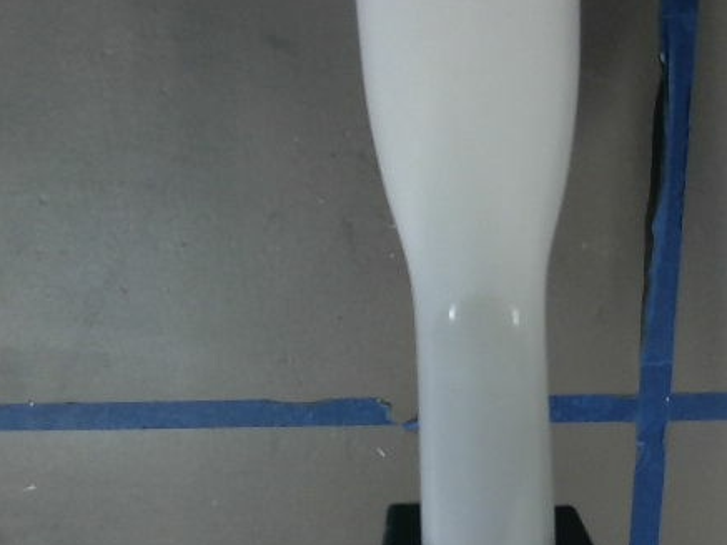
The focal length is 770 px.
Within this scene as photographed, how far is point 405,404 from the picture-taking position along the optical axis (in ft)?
0.81

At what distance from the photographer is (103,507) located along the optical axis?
27.4 centimetres

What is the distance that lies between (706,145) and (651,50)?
3.1 cm

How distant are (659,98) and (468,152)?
0.309 ft

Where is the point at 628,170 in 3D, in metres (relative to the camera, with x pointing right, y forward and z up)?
(0.075, 0.212, 0.029)

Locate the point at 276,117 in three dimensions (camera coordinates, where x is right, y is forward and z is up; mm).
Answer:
(-24, 222, 44)

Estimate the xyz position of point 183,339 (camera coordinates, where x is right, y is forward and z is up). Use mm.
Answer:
(-56, 249, -21)

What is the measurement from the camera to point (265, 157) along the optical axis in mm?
226

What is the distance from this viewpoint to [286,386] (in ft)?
0.82

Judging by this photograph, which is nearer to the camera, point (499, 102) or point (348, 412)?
point (499, 102)

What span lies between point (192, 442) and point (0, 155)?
0.351 ft

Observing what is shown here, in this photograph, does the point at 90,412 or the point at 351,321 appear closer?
the point at 351,321

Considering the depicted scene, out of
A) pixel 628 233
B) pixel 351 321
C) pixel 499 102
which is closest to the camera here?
pixel 499 102

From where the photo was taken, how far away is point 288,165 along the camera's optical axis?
0.23 metres

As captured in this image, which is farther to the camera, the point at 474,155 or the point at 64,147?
the point at 64,147

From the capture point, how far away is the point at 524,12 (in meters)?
0.14

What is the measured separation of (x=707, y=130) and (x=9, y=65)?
0.20 meters

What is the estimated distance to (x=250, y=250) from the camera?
23.6cm

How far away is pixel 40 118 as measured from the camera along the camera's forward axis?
9.08 inches

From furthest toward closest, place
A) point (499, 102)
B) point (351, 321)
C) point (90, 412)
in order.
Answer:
point (90, 412) → point (351, 321) → point (499, 102)

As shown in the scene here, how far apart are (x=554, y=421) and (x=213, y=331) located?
11.2 cm

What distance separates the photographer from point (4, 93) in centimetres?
22.9
